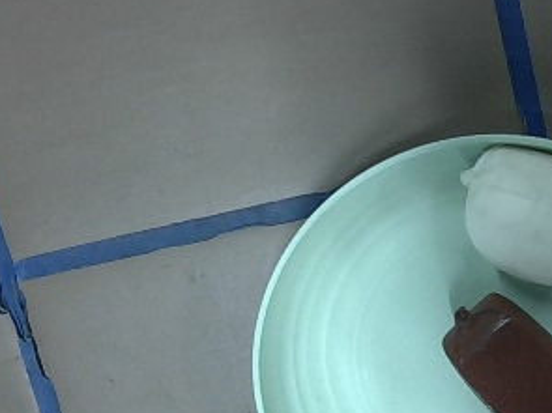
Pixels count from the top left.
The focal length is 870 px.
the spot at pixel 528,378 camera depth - 0.325 meters
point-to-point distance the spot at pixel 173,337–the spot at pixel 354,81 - 0.140 meters
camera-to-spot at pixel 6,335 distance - 0.410 meters
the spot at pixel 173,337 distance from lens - 0.397 meters
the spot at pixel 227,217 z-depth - 0.382 meters
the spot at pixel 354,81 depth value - 0.362 meters
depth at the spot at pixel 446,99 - 0.357 meters
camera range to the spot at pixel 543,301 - 0.360 meters
